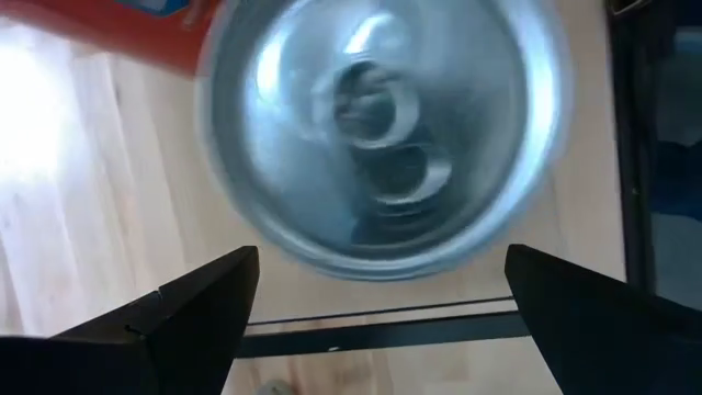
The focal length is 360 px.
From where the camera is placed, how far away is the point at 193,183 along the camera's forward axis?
35.0 cm

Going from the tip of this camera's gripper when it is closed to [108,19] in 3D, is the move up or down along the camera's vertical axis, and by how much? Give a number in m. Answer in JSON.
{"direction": "up", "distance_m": 0.070}

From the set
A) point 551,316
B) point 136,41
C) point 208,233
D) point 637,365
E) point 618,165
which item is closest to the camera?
point 637,365

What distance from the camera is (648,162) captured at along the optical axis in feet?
0.95

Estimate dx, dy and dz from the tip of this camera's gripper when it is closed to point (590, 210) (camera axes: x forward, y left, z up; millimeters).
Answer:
(189, -191, 11)

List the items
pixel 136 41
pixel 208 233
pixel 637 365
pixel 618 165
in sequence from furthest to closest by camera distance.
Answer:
pixel 208 233 > pixel 618 165 > pixel 136 41 > pixel 637 365

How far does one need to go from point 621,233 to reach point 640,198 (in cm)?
3.2

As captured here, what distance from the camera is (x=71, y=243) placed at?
0.38m

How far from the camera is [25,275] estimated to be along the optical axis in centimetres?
39.5

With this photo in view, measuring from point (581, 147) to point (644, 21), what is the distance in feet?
0.31

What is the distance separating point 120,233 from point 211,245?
104 mm

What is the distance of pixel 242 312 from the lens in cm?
9.4

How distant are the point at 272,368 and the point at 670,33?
1.423 ft

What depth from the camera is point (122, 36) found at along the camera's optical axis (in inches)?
4.33

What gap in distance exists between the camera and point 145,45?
12.0 cm

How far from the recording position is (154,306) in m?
0.07

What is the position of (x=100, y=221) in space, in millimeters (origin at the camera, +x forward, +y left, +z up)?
(372, 267, -22)

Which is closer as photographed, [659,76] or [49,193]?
[659,76]

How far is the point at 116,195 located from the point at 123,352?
37.8 cm

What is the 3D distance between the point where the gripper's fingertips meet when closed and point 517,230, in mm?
239

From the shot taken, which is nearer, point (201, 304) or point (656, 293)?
point (201, 304)

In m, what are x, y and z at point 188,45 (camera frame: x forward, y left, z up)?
(0.130, 0.061, 0.057)

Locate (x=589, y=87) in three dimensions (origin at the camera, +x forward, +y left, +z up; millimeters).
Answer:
(287, -193, 92)

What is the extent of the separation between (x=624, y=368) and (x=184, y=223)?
36.5 cm

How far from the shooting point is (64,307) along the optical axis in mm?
393

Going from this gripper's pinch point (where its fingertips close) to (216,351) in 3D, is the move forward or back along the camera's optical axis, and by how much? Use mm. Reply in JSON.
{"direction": "back", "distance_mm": 28}
